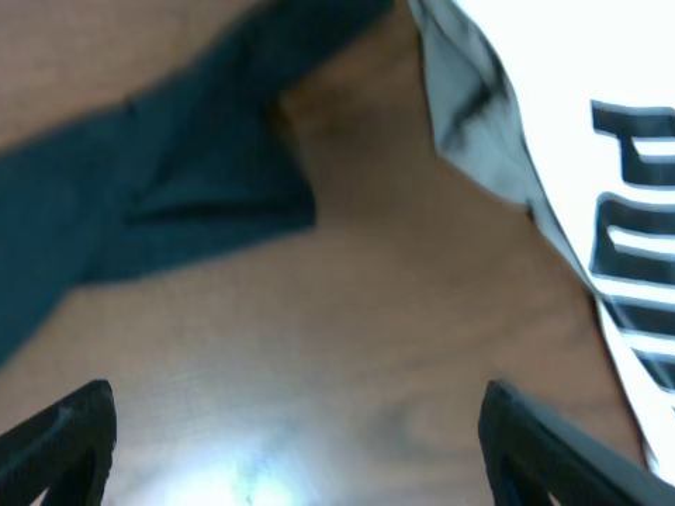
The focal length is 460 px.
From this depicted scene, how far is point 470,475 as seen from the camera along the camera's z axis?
28.0 centimetres

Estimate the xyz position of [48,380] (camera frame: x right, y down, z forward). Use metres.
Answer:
(-0.178, 0.079, 0.265)

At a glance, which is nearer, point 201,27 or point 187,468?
point 187,468

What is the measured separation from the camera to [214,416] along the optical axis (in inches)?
10.67

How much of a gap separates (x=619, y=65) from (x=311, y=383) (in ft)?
0.872

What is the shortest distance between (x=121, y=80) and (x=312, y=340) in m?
0.213

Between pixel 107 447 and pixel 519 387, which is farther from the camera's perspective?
pixel 519 387

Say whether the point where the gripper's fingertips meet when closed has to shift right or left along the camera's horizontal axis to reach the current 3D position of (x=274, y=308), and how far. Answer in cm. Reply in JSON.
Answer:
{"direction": "left", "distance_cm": 3.0}

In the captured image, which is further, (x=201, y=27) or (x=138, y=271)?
(x=201, y=27)

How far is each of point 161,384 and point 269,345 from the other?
0.071 m

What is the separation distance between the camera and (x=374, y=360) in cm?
28.3

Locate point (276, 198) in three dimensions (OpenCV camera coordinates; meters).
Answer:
(-0.040, -0.035, 0.290)

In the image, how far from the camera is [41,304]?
0.885 feet

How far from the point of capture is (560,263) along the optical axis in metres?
0.299

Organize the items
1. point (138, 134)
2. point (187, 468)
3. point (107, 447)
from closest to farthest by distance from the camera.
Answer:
1. point (107, 447)
2. point (187, 468)
3. point (138, 134)

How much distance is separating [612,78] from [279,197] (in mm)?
212

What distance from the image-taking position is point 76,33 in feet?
0.958

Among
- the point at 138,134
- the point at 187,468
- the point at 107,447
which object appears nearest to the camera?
the point at 107,447

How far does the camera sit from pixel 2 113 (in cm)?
28.2

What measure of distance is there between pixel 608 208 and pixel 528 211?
1.71 inches

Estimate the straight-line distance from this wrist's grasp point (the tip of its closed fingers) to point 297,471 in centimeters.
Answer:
20.2

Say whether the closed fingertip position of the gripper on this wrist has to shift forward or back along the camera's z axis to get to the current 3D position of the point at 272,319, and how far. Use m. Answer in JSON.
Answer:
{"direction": "forward", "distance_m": 0.186}

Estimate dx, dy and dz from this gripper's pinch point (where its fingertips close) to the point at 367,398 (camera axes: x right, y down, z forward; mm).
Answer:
(27, 54, 185)

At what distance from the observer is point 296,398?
27.6 centimetres

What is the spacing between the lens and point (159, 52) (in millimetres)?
295

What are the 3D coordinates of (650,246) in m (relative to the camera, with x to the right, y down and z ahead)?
(0.176, -0.004, 0.274)

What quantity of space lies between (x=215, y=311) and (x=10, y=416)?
0.141m
